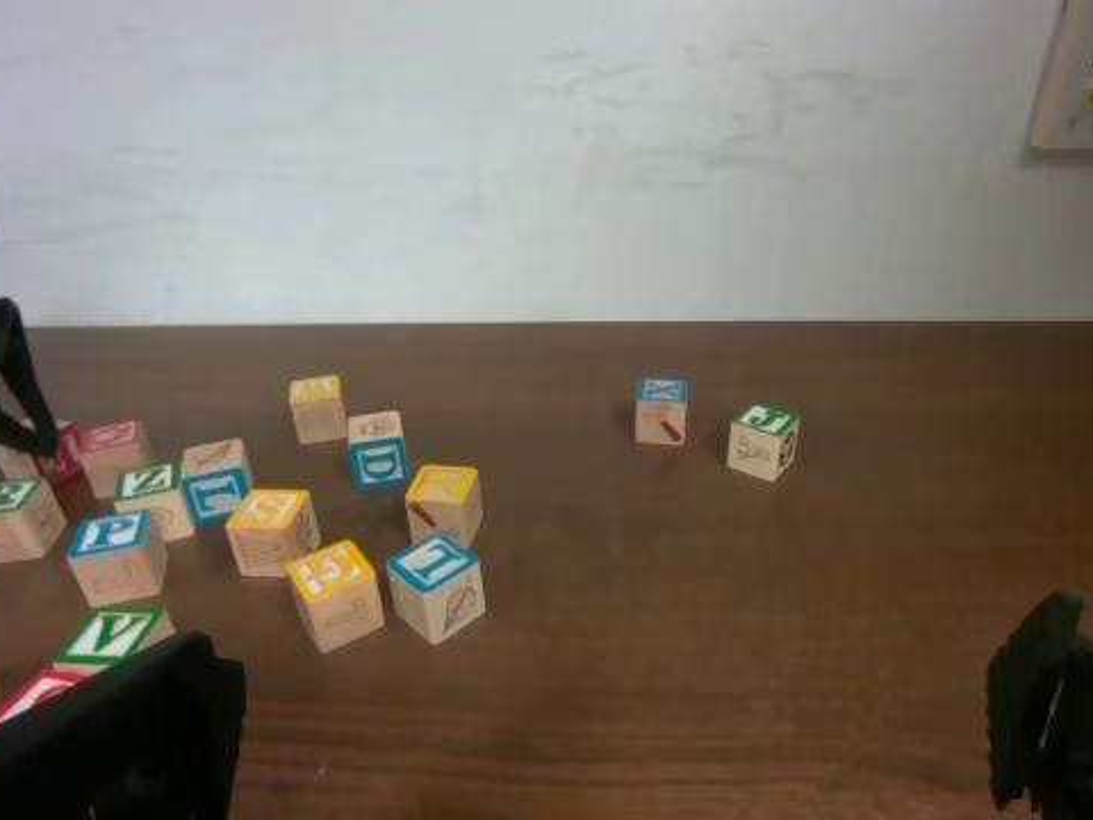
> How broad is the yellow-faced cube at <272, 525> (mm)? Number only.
42
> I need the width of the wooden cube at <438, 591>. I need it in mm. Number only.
43
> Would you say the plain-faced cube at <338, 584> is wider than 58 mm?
No
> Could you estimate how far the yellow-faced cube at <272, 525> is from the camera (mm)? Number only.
349
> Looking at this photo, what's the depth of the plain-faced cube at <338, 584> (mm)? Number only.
313
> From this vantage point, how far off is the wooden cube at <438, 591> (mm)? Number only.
312
